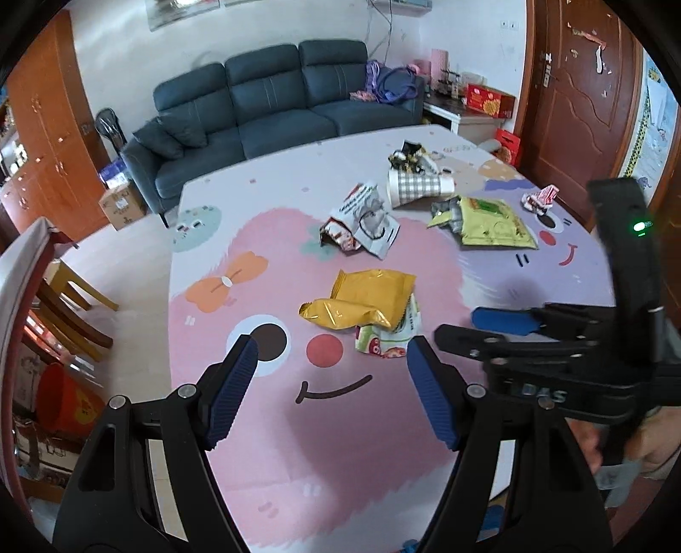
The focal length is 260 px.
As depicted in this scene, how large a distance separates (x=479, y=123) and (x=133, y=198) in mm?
3124

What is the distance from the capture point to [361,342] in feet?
0.853

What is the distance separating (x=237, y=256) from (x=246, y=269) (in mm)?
35

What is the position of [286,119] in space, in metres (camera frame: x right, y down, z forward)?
(-0.388, -1.210, 1.837)

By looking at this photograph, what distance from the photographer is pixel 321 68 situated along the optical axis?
1909 millimetres

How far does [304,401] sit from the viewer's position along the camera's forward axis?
23.5 centimetres

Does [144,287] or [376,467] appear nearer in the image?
[376,467]

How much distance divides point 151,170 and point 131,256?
26.99 inches

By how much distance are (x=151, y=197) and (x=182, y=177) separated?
36.9 cm

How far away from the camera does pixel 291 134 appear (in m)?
1.594

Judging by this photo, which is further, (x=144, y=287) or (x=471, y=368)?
(x=144, y=287)

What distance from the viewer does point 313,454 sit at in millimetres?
200

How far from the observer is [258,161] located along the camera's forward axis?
58.4cm

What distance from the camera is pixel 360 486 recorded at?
17.7 cm

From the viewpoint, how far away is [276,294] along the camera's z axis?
32.2cm

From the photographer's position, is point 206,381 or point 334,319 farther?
point 334,319

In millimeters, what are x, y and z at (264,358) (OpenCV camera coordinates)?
(-76, 95, 268)

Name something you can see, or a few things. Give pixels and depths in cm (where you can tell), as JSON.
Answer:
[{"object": "green snack bag", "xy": [490, 220], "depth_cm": 33.0}, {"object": "checked paper cup", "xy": [419, 184], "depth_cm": 35.7}, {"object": "cardboard box", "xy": [124, 203], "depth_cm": 177.2}, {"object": "dark blue sofa", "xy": [273, 106], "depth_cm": 195.0}, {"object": "small pink wrapper", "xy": [541, 197], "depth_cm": 37.2}, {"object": "orange bucket", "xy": [68, 402]}]
